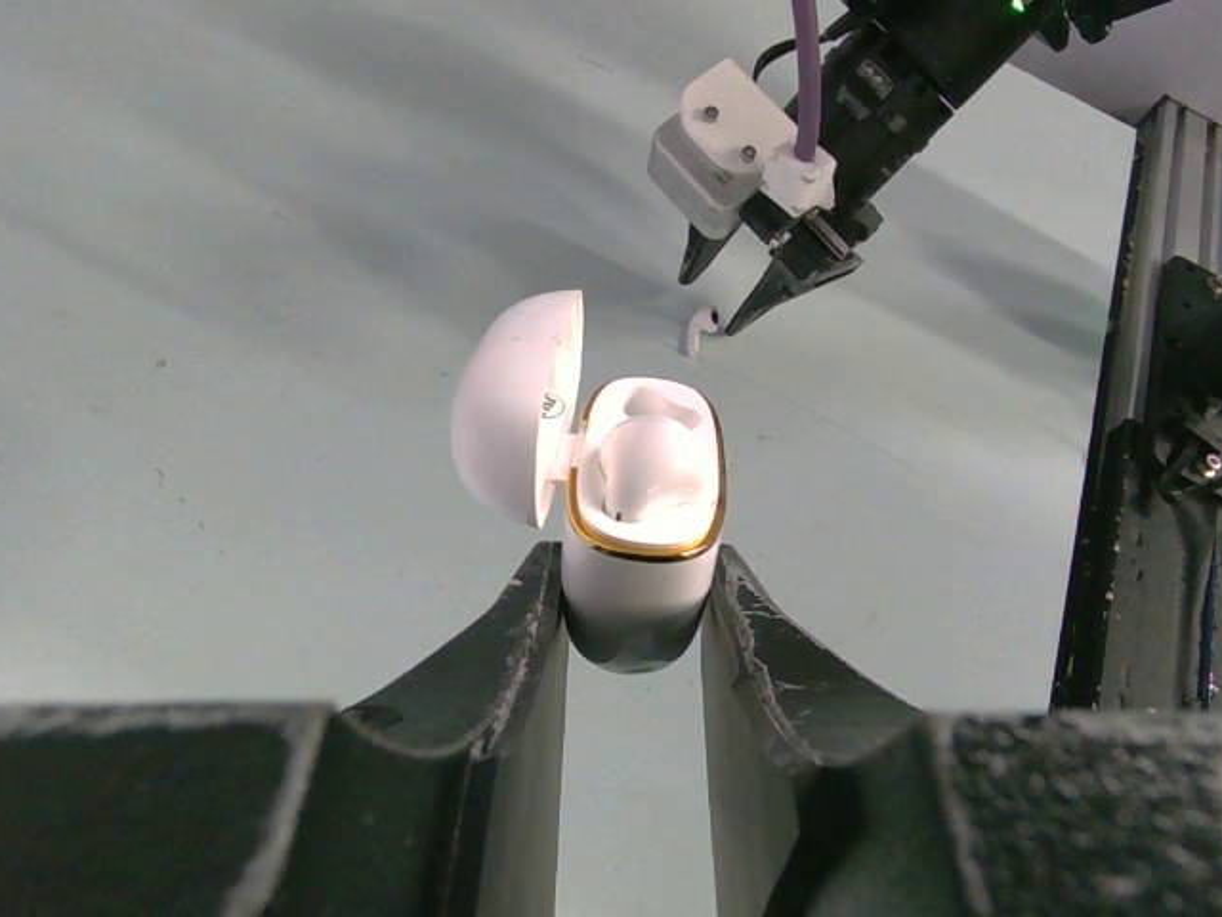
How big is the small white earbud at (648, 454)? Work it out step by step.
Real size: about 1.3 cm
Edges: (644, 414), (655, 511)
Size in pixels = sqrt((655 - 644)^2 + (511 - 414)^2) = 98 px
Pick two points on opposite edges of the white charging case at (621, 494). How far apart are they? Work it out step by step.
Real size: about 5.2 cm
Edges: (500, 317), (700, 609)
Size in pixels = sqrt((700 - 500)^2 + (609 - 317)^2) = 354 px
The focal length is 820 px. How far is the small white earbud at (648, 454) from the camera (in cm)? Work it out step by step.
Depth = focal length * real size / size in pixels = 820 * 1.3 / 98 = 10.9 cm
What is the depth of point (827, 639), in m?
0.40
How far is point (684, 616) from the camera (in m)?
0.12
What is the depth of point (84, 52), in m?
0.45
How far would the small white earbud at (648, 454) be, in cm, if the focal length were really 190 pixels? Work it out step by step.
Depth = focal length * real size / size in pixels = 190 * 1.3 / 98 = 2.5 cm
